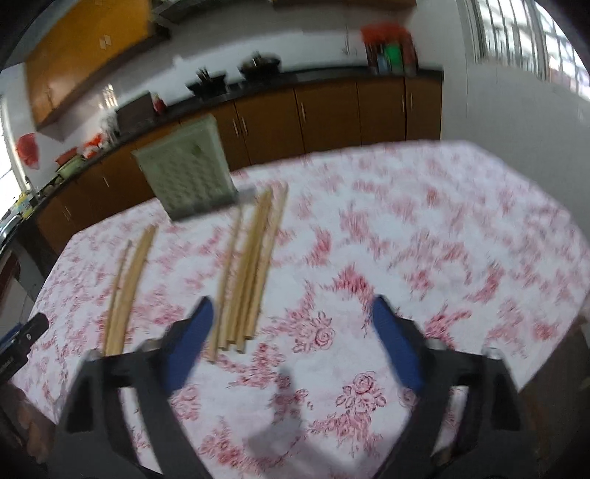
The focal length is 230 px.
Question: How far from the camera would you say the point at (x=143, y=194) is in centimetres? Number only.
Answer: 144.8

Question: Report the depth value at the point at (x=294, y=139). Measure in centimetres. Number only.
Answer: 140.4

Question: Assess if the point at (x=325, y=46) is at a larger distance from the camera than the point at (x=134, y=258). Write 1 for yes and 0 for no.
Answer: 1

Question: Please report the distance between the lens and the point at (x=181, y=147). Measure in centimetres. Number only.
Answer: 28.2

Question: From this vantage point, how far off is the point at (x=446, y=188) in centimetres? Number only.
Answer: 30.9

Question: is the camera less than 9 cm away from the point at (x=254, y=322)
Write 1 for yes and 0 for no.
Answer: 0

